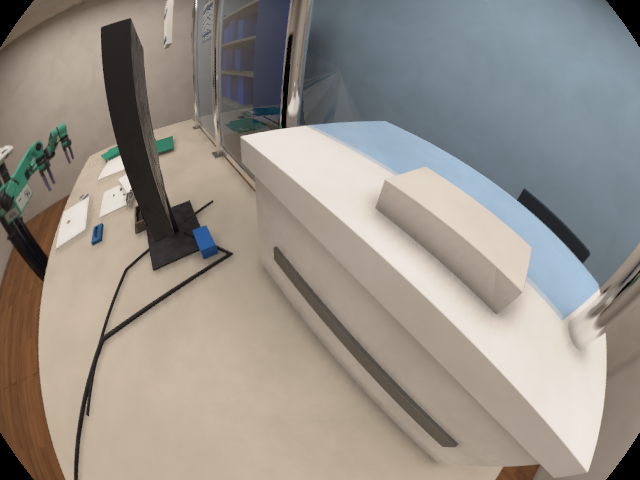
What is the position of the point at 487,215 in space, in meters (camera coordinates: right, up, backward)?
(0.240, 0.035, -0.259)

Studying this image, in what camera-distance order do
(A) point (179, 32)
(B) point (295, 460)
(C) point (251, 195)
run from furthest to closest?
(A) point (179, 32) > (C) point (251, 195) > (B) point (295, 460)

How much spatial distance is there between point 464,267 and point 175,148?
186.1 centimetres

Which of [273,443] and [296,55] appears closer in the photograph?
[273,443]

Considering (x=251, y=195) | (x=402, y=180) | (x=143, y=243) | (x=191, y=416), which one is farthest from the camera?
(x=251, y=195)

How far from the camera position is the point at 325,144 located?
46.1 cm

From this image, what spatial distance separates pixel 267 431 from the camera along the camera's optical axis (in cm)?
39.7

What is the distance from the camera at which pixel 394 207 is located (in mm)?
281

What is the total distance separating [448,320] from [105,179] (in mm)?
1925

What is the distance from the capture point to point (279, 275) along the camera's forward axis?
0.652m

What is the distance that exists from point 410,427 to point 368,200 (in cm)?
53.6

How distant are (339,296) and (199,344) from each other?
0.440 meters

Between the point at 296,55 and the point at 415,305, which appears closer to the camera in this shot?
the point at 415,305

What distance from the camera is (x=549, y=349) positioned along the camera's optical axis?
0.162 m

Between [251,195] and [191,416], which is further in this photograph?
[251,195]

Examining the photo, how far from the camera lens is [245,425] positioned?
1.306ft

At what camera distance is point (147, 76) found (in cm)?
193.3

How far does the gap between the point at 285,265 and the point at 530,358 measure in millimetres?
520

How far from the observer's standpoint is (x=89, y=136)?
1.799 meters

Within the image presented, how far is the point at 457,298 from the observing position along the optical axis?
21.6 centimetres

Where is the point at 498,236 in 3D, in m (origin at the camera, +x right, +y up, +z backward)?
(0.231, 0.005, -0.228)

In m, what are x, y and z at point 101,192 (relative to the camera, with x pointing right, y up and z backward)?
(-1.403, 0.305, -0.935)

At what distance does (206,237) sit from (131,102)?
1.826 ft
